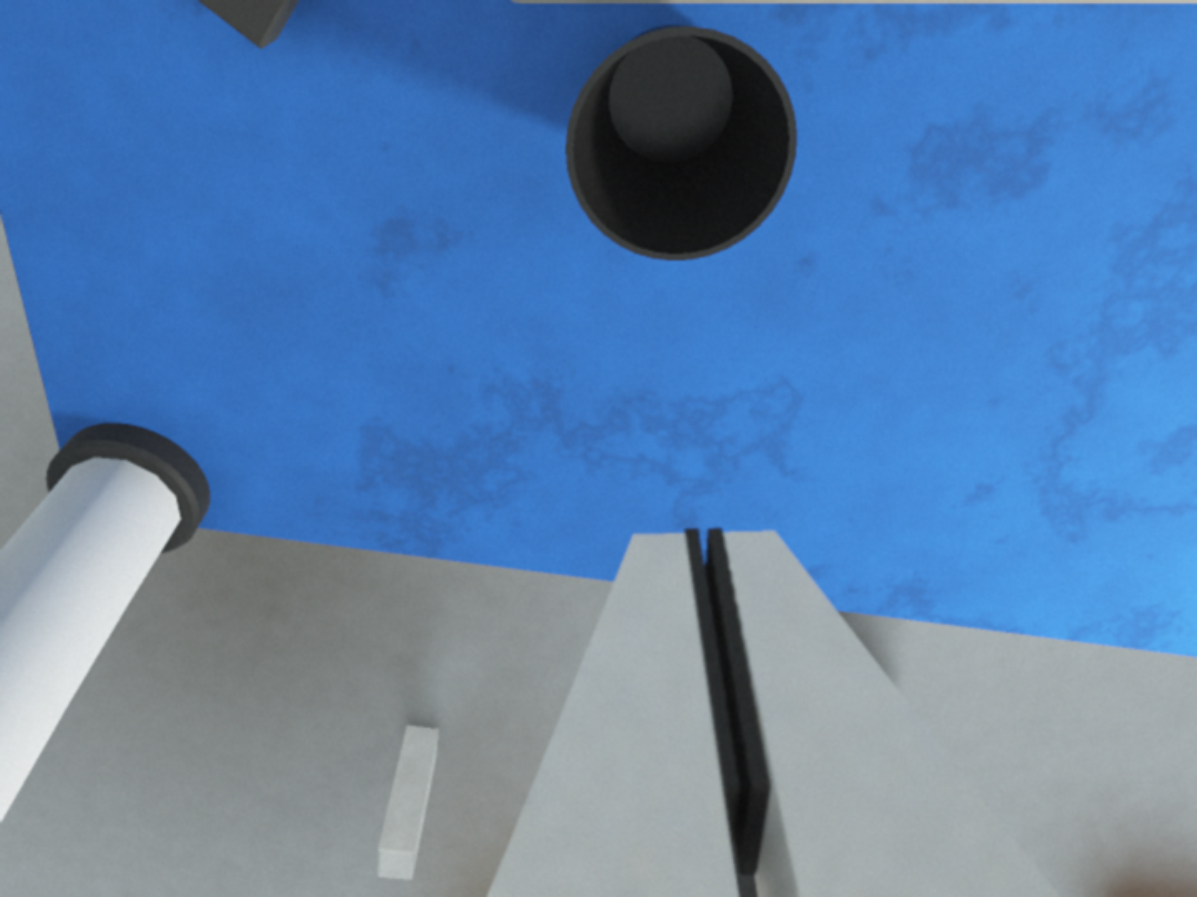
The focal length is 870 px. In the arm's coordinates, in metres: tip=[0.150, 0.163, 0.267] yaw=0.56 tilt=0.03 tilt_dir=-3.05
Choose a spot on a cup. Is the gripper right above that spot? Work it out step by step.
Cup: at (680, 143)
Where the gripper would land: (641, 43)
Error right in the image ≈ 0.020 m
Error up in the image ≈ -0.059 m
Image right, in the arm's axes = (cos(yaw), sin(yaw)) = (cos(0.56), sin(0.56)) = (0.847, 0.531)
Image up, in the arm's axes = (-sin(yaw), cos(yaw)) = (-0.531, 0.847)
Move = error right × image right + error up × image up = 0.020 × (0.847, 0.531) + (-0.059) × (-0.531, 0.847) = (0.048, -0.039) m
Target = tip + move = (0.150, 0.163) + (0.048, -0.039) = (0.198, 0.124) m
Distance to move = √(0.048² + (-0.039)²) = 0.062 m
Lined up (within 0.02 m)? 0.062 ≥ 0.02, so no
